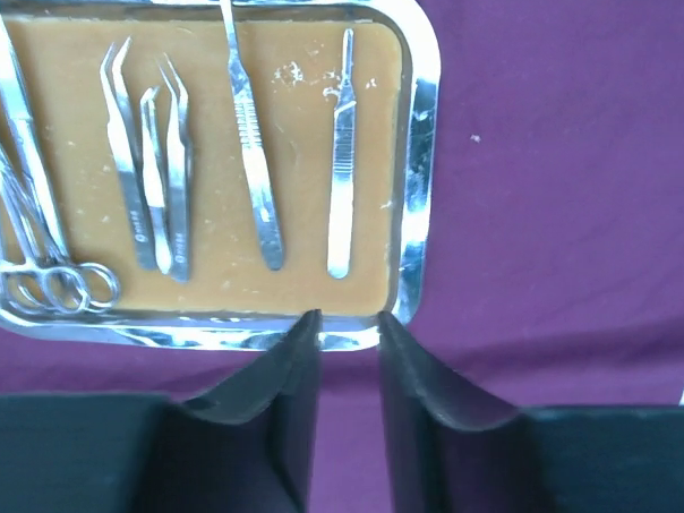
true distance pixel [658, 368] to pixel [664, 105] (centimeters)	16.7
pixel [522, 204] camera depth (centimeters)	23.6
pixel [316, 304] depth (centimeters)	25.8
